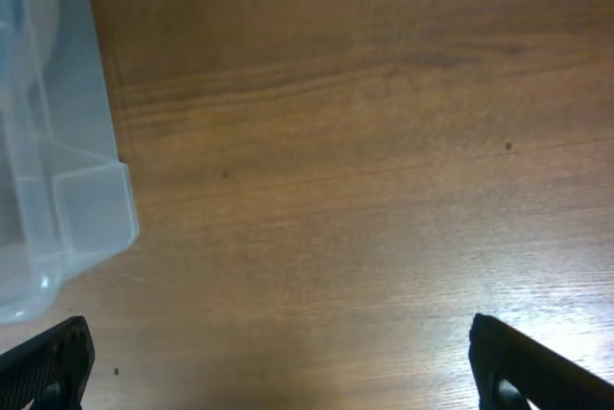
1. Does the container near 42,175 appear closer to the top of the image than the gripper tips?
Yes.
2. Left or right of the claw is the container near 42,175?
Left.
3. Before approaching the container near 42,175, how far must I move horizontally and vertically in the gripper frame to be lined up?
Left 20 centimeters, down 4 centimeters.
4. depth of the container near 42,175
32 centimeters.
